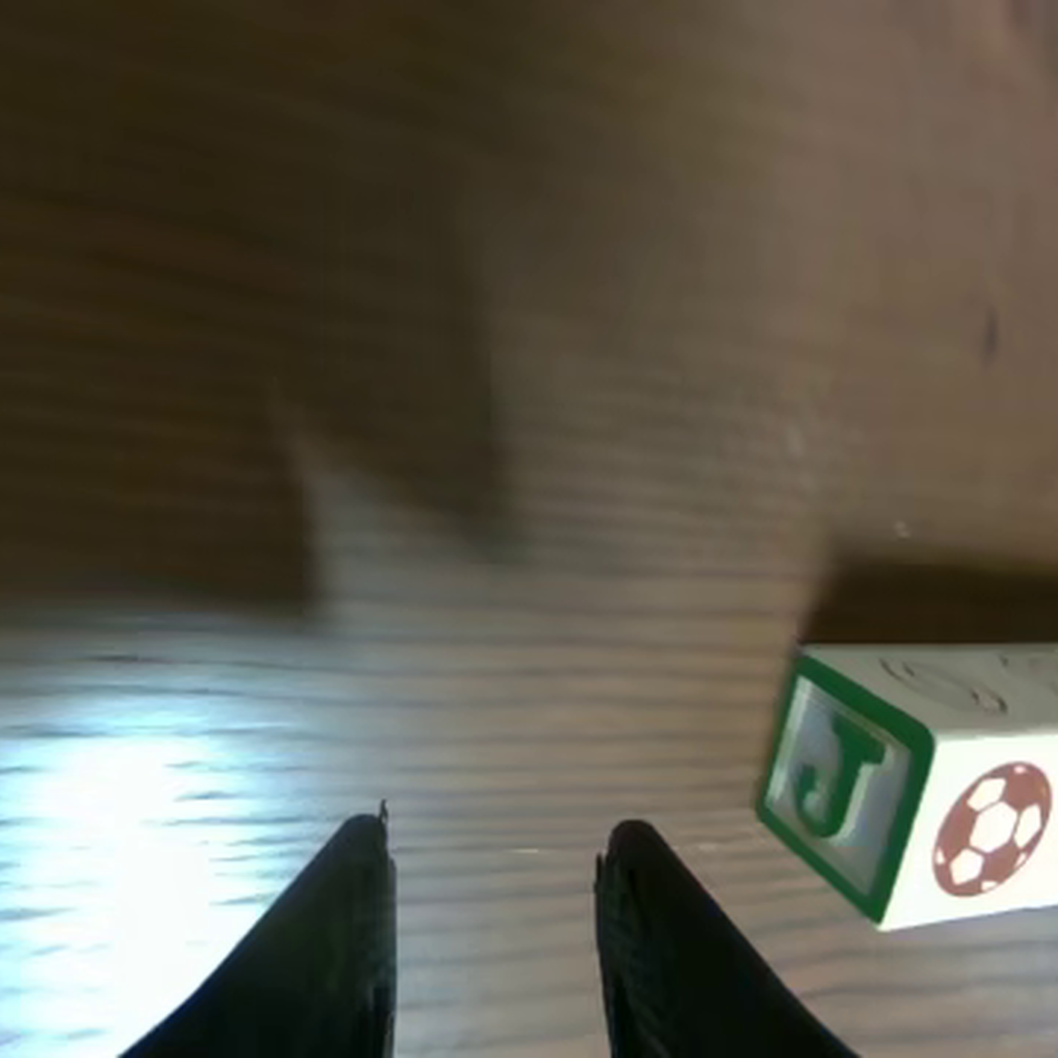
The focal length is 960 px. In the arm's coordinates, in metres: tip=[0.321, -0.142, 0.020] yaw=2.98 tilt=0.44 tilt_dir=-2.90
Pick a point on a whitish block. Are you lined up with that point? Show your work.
Whitish block: at (991, 768)
Spot straight below the gripper: (390, 727)
Offset right in the image ≈ 0.073 m
Offset up in the image ≈ -0.005 m
Image right, in the arm's axes = (cos(yaw), sin(yaw)) = (cos(2.98), sin(2.98)) = (-0.987, 0.161)
Image up, in the arm's axes = (-sin(yaw), cos(yaw)) = (-0.161, -0.987)
Move = offset right × image right + offset up × image up = 0.073 × (-0.987, 0.161) + (-0.005) × (-0.161, -0.987) = (-0.071, 0.017) m
Goal = tip + move = (0.321, -0.142) + (-0.071, 0.017) = (0.250, -0.125) m
Distance to move = √((-0.071)² + 0.017²) = 0.073 m
Lined up (within 0.02 m)? 0.073 ≥ 0.02, so no
